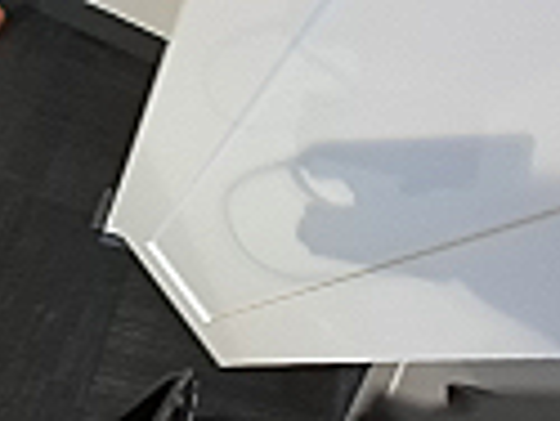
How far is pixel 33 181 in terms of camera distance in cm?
85.8

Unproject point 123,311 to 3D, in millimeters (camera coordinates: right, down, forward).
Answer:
(-347, 224, 855)

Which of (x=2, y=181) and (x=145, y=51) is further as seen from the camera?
(x=145, y=51)

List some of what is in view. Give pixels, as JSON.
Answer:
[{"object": "white door panel", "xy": [409, 145]}]

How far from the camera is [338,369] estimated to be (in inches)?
41.86

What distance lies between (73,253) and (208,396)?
0.439 metres

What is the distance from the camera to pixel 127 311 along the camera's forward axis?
2.818 ft

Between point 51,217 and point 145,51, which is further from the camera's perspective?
point 145,51

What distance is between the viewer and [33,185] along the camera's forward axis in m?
0.854

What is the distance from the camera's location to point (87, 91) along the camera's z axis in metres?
1.003

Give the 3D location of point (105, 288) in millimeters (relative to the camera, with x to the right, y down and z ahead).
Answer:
(-387, 174, 853)

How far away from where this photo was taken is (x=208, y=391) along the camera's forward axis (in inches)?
34.67

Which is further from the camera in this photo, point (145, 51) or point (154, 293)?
point (145, 51)

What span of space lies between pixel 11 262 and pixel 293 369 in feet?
2.276

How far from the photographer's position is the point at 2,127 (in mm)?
866

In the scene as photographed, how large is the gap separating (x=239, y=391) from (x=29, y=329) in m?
0.477

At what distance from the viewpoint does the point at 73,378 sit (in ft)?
2.500

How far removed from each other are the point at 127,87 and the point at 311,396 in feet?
3.088
